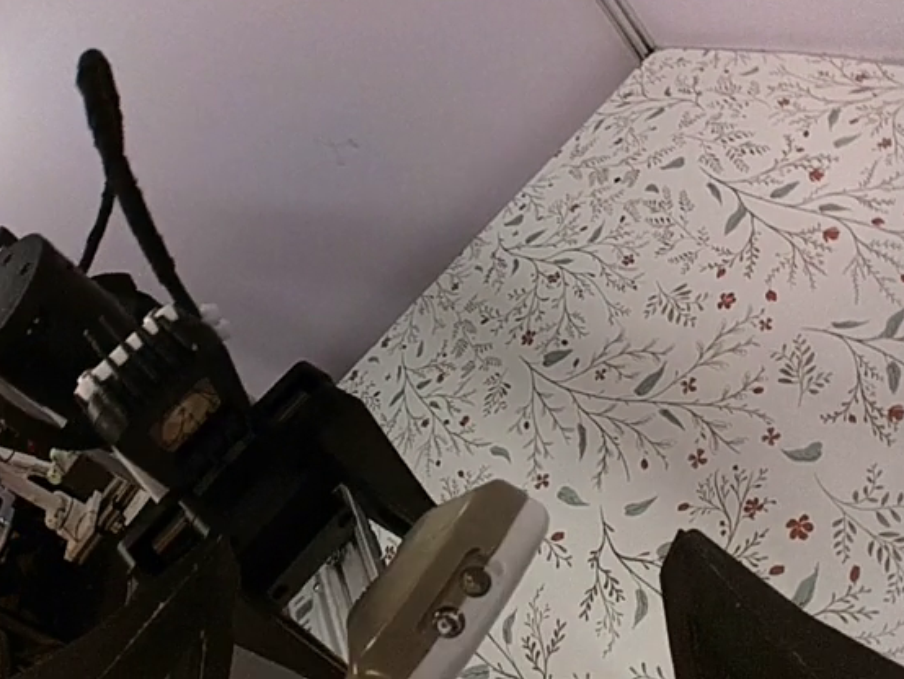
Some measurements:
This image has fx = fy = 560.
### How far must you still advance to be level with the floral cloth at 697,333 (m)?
~0.297 m

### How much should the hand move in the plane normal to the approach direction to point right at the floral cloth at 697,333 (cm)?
20.5 cm to the right, 12.0 cm down

